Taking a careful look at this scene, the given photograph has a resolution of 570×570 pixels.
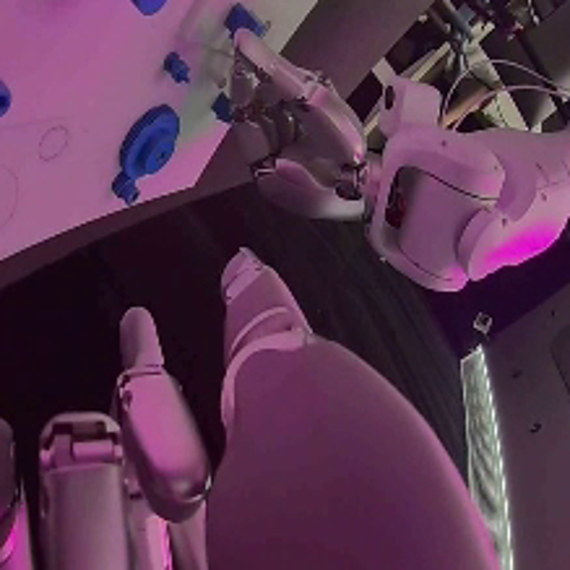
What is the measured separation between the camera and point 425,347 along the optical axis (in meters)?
2.084

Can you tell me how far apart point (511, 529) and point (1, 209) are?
1.854 m

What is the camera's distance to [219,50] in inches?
10.82

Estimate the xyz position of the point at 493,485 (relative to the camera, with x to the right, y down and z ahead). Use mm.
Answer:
(1105, 751, 1514)

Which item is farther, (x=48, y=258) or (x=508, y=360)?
(x=508, y=360)

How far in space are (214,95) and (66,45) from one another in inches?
7.77

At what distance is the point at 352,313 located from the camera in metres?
1.458

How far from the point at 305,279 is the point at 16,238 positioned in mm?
1104

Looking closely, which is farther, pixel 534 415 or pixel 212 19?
pixel 534 415

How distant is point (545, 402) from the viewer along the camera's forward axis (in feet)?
5.545

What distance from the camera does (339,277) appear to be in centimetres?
153.9

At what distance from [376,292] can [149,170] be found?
1629 millimetres

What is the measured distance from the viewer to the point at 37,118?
16.0cm

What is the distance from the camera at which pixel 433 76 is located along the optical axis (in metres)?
1.567

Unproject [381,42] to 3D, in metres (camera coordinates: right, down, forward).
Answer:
(0.183, -0.365, 0.611)

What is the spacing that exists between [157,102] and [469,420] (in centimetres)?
230.9

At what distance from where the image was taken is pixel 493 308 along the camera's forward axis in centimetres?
250.8

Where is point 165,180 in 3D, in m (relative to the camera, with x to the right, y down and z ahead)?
(-0.130, -0.097, 0.377)

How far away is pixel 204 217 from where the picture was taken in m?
0.988

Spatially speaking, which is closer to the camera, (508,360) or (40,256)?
(40,256)

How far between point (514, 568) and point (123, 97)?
172.3 cm

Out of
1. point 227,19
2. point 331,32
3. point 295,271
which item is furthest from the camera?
point 295,271

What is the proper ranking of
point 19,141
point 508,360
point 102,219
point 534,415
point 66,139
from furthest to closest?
point 508,360, point 534,415, point 102,219, point 66,139, point 19,141
